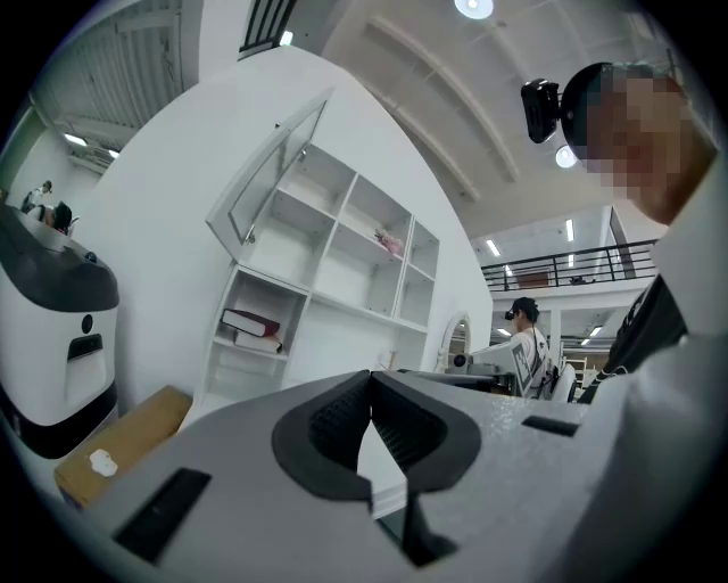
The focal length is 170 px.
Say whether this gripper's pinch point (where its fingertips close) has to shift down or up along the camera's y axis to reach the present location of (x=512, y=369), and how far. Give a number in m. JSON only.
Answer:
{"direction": "down", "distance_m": 0.039}

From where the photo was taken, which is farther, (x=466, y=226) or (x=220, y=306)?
(x=466, y=226)

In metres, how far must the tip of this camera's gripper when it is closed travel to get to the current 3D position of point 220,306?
0.569

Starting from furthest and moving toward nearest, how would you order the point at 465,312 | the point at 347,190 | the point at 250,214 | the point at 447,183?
the point at 447,183 > the point at 465,312 > the point at 347,190 > the point at 250,214

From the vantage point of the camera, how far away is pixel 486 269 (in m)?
4.347

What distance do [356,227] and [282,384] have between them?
0.895 meters

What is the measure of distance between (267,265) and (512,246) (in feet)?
21.431

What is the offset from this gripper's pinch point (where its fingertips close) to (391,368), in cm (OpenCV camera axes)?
(13.7, 44.0, 87.9)

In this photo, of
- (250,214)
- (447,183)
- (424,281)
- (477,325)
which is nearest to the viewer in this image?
(250,214)

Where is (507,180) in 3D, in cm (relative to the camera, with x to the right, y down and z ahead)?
(404.5, -311.7, 365.2)

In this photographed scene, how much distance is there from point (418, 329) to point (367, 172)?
1122mm

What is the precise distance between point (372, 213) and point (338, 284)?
0.504 m

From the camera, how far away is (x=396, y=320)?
824mm

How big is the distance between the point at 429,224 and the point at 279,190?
1285 millimetres

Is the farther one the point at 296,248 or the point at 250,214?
the point at 296,248

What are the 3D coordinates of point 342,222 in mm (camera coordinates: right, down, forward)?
(-107, -278, 698)

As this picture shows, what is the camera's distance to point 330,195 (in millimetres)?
923

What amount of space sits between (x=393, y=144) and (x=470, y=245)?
4.848ft

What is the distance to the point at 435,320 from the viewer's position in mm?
1386

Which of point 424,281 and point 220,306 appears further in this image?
point 424,281

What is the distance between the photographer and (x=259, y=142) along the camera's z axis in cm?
70.9

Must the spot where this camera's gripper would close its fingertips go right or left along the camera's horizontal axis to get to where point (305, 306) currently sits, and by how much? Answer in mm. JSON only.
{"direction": "left", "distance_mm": 231}

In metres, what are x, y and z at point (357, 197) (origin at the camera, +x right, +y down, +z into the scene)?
(-0.061, -0.526, 0.929)

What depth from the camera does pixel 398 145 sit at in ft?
4.502

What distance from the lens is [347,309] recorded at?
79.5 cm

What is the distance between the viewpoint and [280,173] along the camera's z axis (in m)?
0.492

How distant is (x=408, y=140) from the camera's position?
1.501 metres
